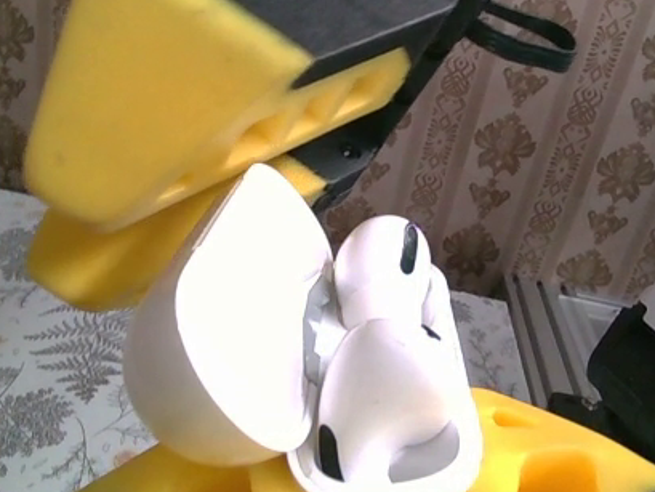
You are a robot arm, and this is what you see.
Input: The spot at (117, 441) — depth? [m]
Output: 0.441 metres.
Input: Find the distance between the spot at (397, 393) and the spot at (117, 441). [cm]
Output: 42.1 centimetres.
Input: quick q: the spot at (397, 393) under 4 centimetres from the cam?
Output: Nope.
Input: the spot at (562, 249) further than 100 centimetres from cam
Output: Nope.
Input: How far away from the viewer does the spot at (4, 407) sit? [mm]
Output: 447 millimetres.
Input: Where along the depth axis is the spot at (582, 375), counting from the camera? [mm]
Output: 596 millimetres.
